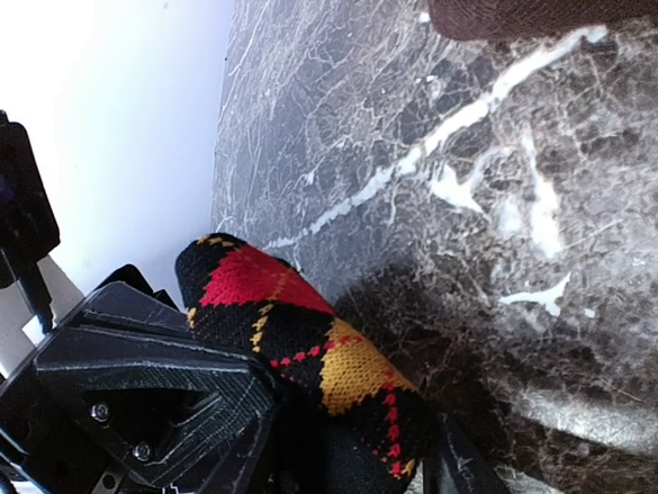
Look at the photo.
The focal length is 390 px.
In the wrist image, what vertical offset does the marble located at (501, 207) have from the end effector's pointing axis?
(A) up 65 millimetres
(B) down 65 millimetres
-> (A) up 65 millimetres
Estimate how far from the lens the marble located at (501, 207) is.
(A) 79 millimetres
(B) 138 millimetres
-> (A) 79 millimetres
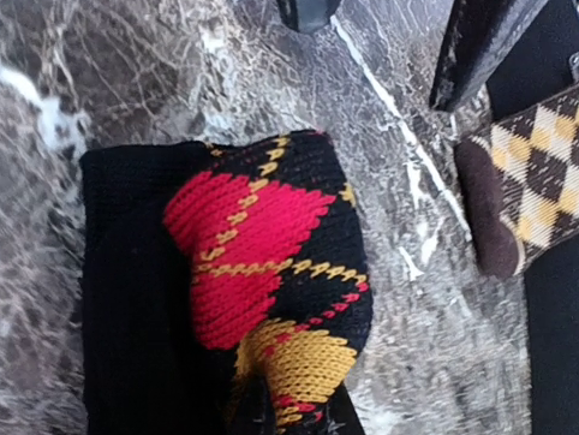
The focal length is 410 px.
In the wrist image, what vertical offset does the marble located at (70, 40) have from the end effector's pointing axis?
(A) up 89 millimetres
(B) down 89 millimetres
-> (A) up 89 millimetres
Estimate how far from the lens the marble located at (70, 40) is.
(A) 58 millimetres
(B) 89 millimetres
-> (B) 89 millimetres
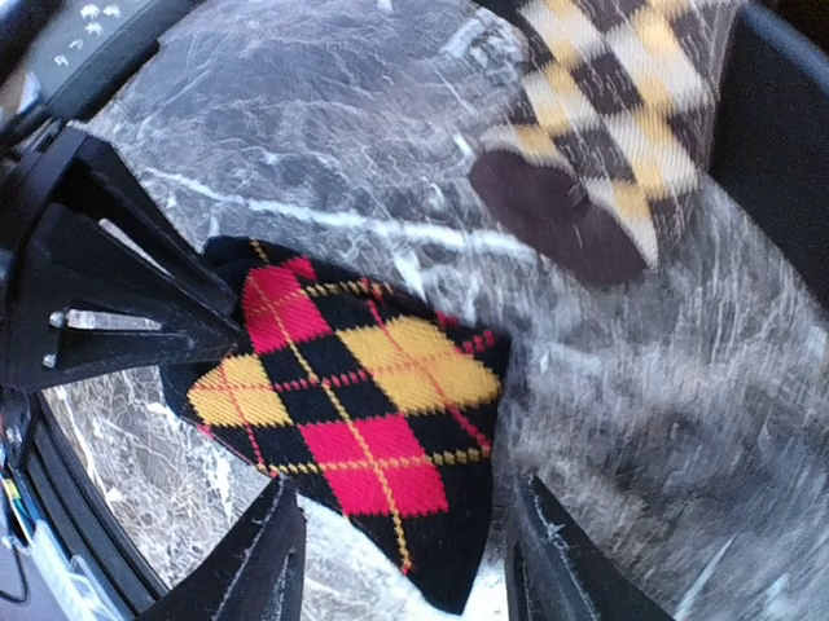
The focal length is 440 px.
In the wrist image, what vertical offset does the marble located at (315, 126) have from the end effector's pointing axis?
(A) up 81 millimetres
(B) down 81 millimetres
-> (A) up 81 millimetres
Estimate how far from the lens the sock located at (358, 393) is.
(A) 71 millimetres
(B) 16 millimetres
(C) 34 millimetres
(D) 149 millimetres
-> (D) 149 millimetres
